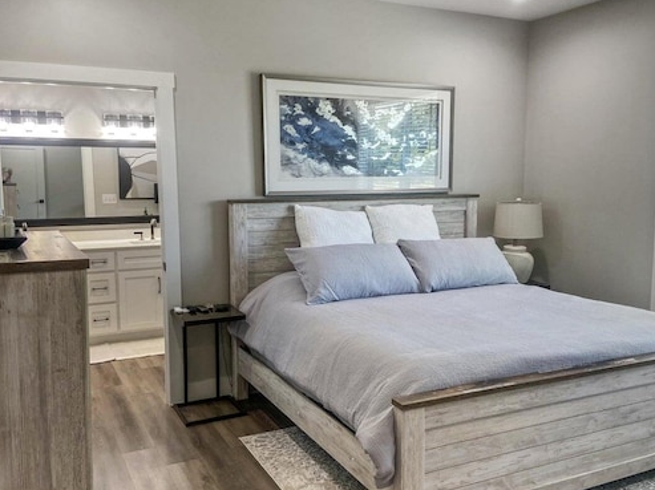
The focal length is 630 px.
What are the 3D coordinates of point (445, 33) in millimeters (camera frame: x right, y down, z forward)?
(903, -1609, 4727)

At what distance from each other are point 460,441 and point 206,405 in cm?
219

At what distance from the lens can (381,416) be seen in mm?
2358

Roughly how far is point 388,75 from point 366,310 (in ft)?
6.50

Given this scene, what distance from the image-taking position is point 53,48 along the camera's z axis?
3643 mm

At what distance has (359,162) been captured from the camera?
453 centimetres

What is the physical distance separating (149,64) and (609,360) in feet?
10.1

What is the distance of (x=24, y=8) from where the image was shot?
3560 mm

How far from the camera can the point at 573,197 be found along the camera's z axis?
15.4ft

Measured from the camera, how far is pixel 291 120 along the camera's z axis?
4262 mm

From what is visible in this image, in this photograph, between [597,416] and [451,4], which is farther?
[451,4]

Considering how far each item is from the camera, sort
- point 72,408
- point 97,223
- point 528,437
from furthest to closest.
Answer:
point 97,223 → point 528,437 → point 72,408

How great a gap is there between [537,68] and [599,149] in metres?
0.96

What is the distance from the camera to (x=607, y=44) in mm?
4351

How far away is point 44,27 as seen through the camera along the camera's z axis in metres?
3.61

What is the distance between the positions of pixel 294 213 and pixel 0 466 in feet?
8.83

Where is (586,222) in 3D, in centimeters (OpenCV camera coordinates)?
(193, -17, 457)

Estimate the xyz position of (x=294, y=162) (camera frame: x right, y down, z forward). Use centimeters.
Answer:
(-23, -57, 431)

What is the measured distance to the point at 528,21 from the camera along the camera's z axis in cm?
501

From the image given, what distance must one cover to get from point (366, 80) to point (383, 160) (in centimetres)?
59

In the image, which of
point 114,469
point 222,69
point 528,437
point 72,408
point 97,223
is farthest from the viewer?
point 97,223

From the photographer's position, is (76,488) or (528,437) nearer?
(76,488)

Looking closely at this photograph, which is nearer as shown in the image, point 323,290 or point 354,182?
point 323,290
